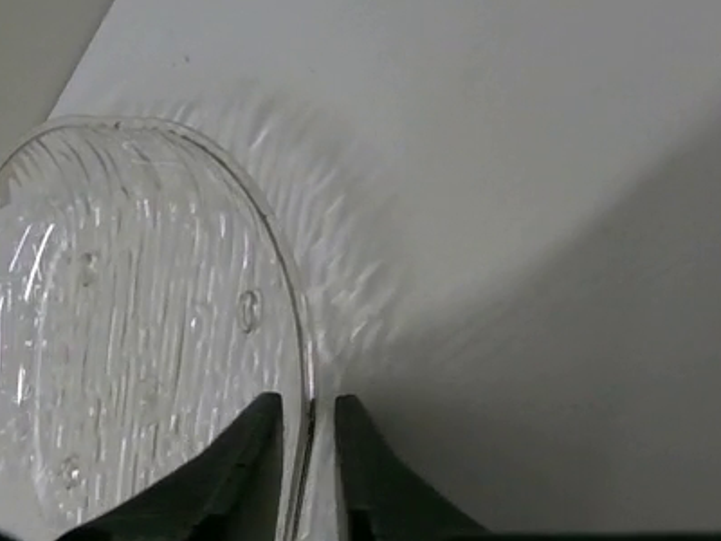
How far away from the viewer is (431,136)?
13.2 centimetres

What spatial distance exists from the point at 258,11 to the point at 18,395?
13.5 cm

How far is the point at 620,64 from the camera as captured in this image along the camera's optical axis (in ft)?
0.381

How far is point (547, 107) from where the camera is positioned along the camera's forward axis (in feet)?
0.403

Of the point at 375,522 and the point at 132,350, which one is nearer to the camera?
the point at 375,522

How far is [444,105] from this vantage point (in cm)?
13.1

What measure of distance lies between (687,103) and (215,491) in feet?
0.293

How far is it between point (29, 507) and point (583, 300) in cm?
17.7

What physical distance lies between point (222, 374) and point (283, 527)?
0.122 ft

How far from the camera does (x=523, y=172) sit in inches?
4.91

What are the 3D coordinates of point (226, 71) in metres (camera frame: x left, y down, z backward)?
(0.031, -0.045, -0.164)

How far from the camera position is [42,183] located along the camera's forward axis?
0.205 m

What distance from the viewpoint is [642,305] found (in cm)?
11.3

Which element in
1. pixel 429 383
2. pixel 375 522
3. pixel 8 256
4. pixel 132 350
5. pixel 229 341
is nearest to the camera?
pixel 375 522

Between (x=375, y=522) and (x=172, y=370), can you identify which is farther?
(x=172, y=370)

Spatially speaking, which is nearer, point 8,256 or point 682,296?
point 682,296

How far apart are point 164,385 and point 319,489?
5.2cm

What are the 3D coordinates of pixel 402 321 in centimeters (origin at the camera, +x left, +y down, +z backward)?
(-0.8, 1.0, -13.4)

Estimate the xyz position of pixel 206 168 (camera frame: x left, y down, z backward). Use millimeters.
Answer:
(36, -23, -165)

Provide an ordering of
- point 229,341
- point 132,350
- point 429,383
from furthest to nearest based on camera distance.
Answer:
1. point 132,350
2. point 229,341
3. point 429,383

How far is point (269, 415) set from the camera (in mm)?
129

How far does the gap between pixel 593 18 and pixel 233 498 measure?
0.094 metres

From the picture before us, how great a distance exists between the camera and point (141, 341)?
17.8 centimetres
